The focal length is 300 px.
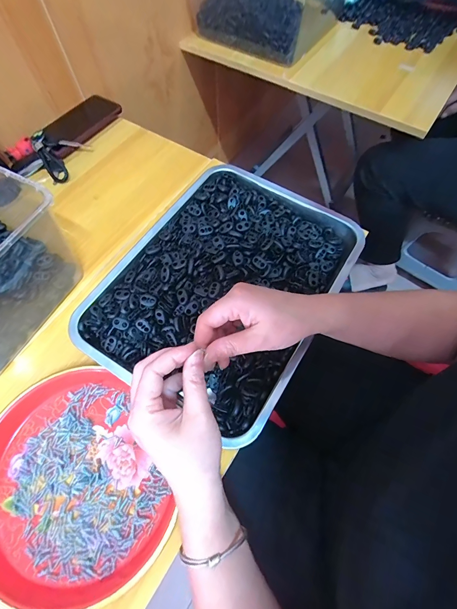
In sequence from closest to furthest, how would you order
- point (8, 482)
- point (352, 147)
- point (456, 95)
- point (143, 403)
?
point (143, 403) < point (8, 482) < point (456, 95) < point (352, 147)

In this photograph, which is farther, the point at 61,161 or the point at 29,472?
the point at 61,161

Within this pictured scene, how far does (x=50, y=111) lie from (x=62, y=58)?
0.107 meters

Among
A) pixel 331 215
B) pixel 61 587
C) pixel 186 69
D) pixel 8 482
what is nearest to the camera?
pixel 61 587

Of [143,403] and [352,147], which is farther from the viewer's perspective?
[352,147]

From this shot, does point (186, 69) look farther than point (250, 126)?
No

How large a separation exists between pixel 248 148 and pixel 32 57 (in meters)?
0.939

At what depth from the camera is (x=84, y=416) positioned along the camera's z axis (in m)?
0.363

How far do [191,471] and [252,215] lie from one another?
1.158ft

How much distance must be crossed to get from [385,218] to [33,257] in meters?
0.944

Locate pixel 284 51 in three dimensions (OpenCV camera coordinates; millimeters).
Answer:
(147, -666, 796)

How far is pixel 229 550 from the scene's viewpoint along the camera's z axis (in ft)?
0.745

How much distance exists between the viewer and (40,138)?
58.3 centimetres

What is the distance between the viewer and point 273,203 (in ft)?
1.577

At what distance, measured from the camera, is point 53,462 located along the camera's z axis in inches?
13.41

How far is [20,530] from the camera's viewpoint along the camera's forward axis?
322 millimetres

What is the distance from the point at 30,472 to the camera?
0.338 m

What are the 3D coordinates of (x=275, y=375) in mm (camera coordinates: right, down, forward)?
(55, 83, 351)

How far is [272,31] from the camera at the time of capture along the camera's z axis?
0.764 meters

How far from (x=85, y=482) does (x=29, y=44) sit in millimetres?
727

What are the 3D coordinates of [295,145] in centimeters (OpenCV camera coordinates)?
(25.0, -58.9, 112.3)

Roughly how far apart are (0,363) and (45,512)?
0.631 ft

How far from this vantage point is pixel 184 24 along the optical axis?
86.3cm
